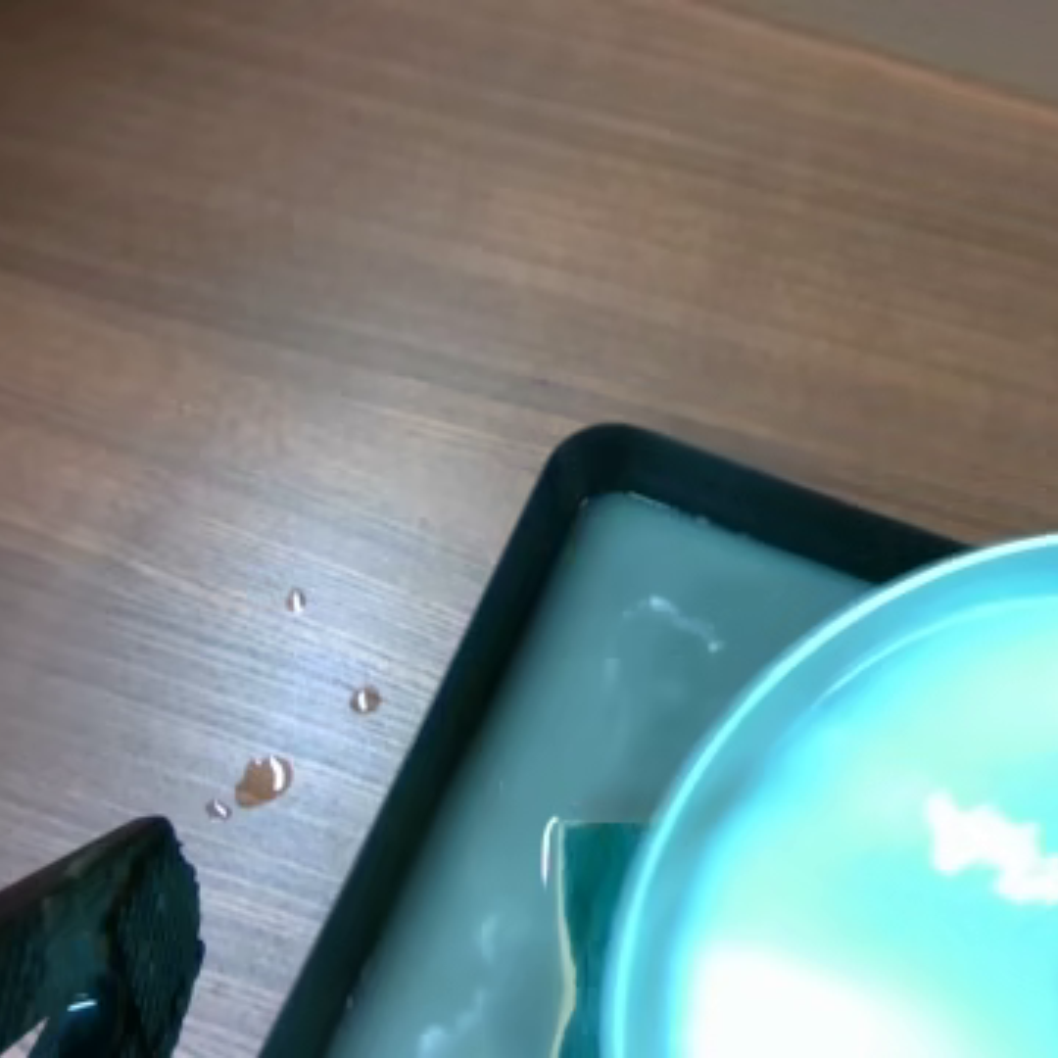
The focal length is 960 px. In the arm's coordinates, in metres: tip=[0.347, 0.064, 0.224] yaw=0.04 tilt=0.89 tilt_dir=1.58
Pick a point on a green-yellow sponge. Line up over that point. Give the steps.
Green-yellow sponge: pixel (586, 918)
Where the gripper would land: (641, 940)
Offset right in the picture ≈ -0.018 m
Offset up in the picture ≈ 0.007 m
Picture right, in the arm's axes = (cos(yaw), sin(yaw)) = (cos(0.04), sin(0.04)) = (0.999, 0.040)
Picture up, in the arm's axes = (-sin(yaw), cos(yaw)) = (-0.040, 0.999)
Move = offset right * picture right + offset up * picture up = -0.018 * (0.999, 0.040) + 0.007 * (-0.040, 0.999) = (-0.018, 0.006) m
Goal = tip + move = (0.347, 0.064) + (-0.018, 0.006) = (0.329, 0.070) m
Length of the move = sqrt((-0.018)^2 + 0.006^2) = 0.019 m
Lined up already (within 0.02 m)? 0.019 < 0.02, so yes
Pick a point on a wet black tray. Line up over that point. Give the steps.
Wet black tray: pixel (501, 630)
Where the gripper would land: (641, 940)
Offset right in the picture ≈ -0.051 m
Offset up in the picture ≈ 0.099 m
Picture right, in the arm's axes = (cos(yaw), sin(yaw)) = (cos(0.04), sin(0.04)) = (0.999, 0.040)
Picture up, in the arm's axes = (-sin(yaw), cos(yaw)) = (-0.040, 0.999)
Move = offset right * picture right + offset up * picture up = -0.051 * (0.999, 0.040) + 0.099 * (-0.040, 0.999) = (-0.055, 0.097) m
Goal = tip + move = (0.347, 0.064) + (-0.055, 0.097) = (0.292, 0.161) m
Length of the move = sqrt((-0.055)^2 + 0.097^2) = 0.112 m
Lined up already (within 0.02 m)? 0.112 >= 0.02, so no
